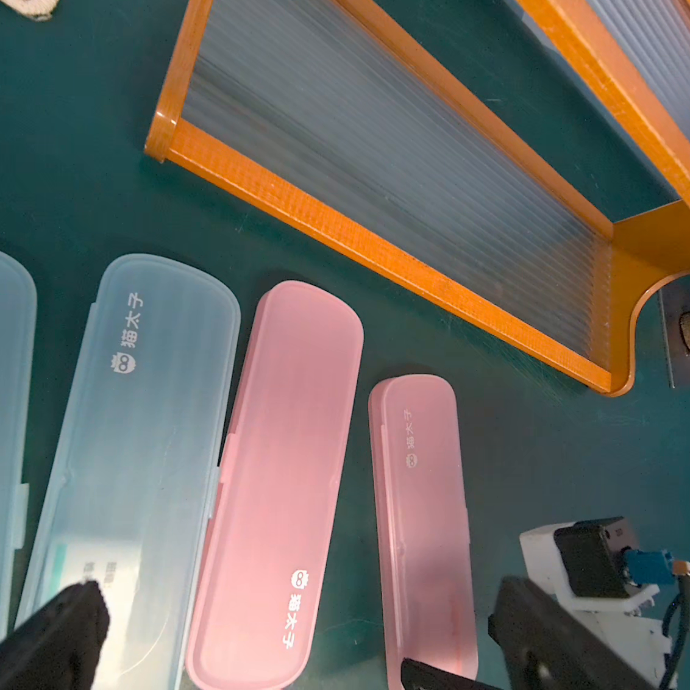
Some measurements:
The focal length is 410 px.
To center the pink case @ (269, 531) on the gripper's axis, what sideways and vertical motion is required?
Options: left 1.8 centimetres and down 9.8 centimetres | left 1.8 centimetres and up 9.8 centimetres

left 1.8 centimetres and down 9.8 centimetres

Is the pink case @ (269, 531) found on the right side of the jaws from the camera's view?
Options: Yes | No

No

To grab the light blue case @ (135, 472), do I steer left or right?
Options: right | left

left

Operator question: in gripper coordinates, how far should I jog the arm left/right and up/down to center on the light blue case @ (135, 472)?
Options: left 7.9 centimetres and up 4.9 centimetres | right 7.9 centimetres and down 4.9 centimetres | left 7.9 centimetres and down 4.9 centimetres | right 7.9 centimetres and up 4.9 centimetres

left 7.9 centimetres and down 4.9 centimetres

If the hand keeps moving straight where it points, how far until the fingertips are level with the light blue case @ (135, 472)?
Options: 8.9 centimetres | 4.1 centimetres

8.9 centimetres

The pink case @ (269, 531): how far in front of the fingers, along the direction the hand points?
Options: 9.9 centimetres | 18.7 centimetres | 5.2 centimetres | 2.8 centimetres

9.9 centimetres

